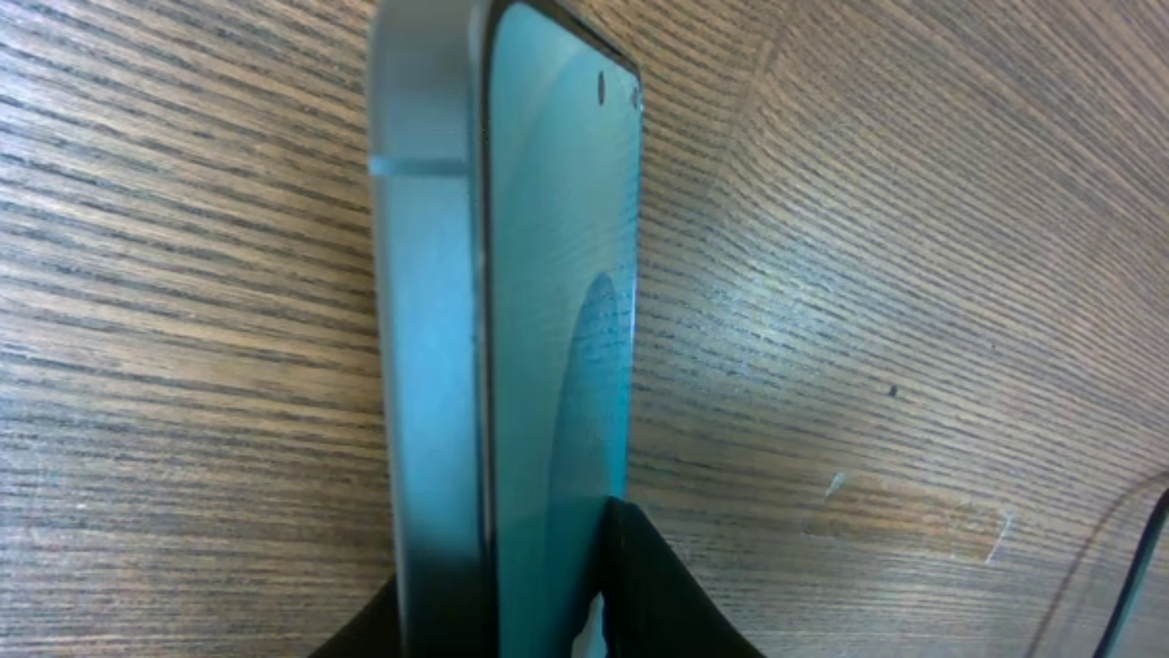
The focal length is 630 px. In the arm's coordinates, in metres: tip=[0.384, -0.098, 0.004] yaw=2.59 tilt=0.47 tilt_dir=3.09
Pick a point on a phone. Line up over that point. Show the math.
Phone: at (502, 85)
Going straight down, the gripper lands at: (546, 534)
Gap right in the picture ~ -0.014 m
Gap up in the picture ~ 0.062 m
Picture right, in the arm's axes = (cos(yaw), sin(yaw)) = (cos(2.59), sin(2.59)) = (-0.852, 0.524)
Picture up, in the arm's axes = (-sin(yaw), cos(yaw)) = (-0.524, -0.852)
Move = gap right * picture right + gap up * picture up = -0.014 * (-0.852, 0.524) + 0.062 * (-0.524, -0.852) = (-0.021, -0.060) m
Goal = tip + move = (0.384, -0.098) + (-0.021, -0.060) = (0.363, -0.158) m
Distance to move = sqrt((-0.021)**2 + (-0.060)**2) = 0.064 m
Already lined up (within 0.02 m)? 0.064 >= 0.02, so no
